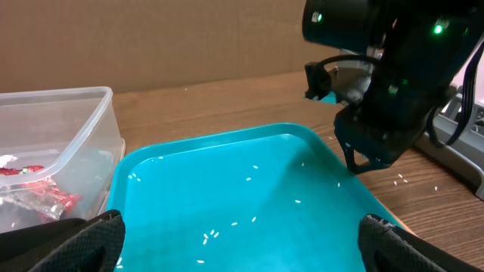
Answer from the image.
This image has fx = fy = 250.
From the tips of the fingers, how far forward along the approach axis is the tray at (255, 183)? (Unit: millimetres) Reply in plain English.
In the gripper's forward direction, the gap from the tips to the tray at (255, 183) measures 192 millimetres.
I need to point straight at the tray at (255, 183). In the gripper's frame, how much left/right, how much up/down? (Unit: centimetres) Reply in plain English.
In the tool frame, pointing the fingers straight at the tray at (255, 183) calls for a shift of 1.8 centimetres right and 12.6 centimetres down.
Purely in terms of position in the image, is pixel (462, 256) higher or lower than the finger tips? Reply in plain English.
Pixel (462, 256) is lower in the image.
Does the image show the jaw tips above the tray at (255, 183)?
No.
